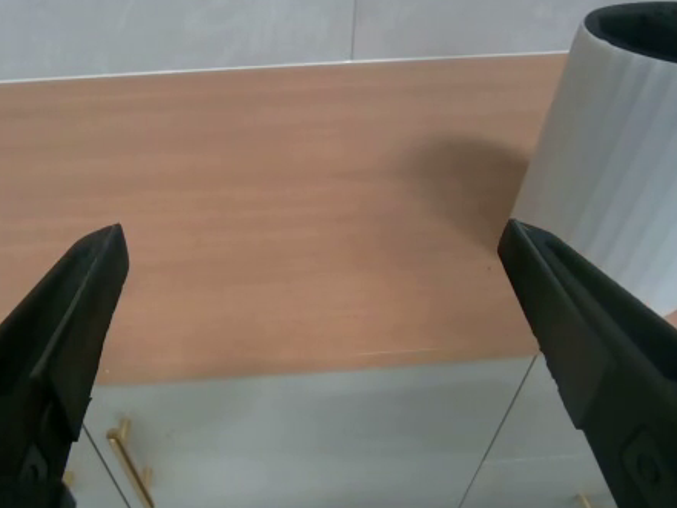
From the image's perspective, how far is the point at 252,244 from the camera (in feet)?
1.571

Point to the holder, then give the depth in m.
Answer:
[650,149], 0.351 m

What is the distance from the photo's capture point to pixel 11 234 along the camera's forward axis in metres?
0.470

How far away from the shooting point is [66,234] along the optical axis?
0.473 m

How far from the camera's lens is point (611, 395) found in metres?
0.091

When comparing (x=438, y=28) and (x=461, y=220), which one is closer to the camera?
(x=461, y=220)

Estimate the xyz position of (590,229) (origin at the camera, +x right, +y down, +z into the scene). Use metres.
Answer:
(0.189, -0.019, 0.400)

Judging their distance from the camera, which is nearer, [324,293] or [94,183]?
[324,293]

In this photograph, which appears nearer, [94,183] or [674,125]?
[674,125]

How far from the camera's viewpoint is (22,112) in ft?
2.229

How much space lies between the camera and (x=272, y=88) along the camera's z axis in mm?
773

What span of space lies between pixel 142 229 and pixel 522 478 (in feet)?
1.825

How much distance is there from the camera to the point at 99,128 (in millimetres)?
651

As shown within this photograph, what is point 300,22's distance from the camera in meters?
0.799

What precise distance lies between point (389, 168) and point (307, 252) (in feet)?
0.605

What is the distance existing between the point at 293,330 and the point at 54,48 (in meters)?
0.665

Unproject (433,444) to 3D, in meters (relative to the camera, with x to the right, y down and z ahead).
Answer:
(0.100, 0.202, 0.540)
